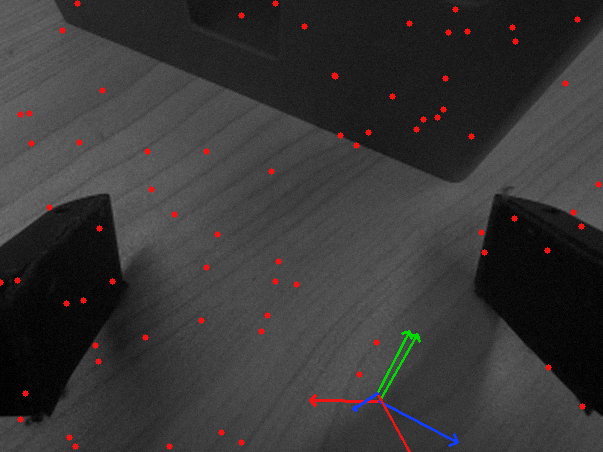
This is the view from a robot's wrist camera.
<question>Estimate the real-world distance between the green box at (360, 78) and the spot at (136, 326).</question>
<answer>Approx. 7.9 centimeters.</answer>
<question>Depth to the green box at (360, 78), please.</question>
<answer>Approx. 9.8 centimeters.</answer>
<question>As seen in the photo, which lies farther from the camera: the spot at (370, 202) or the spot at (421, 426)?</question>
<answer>The spot at (370, 202).</answer>
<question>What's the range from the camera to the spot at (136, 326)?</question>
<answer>Approx. 9.3 centimeters.</answer>
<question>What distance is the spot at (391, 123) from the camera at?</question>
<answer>Approx. 10.6 centimeters.</answer>
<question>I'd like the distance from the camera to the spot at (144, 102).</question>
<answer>Approx. 11.9 centimeters.</answer>
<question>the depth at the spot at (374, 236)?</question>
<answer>Approx. 10.8 centimeters.</answer>
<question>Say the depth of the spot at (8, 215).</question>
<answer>Approx. 10.1 centimeters.</answer>
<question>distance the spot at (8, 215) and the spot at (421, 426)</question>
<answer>Approx. 11.3 centimeters.</answer>
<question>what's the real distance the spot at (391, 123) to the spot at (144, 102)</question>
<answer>Approx. 7.2 centimeters.</answer>
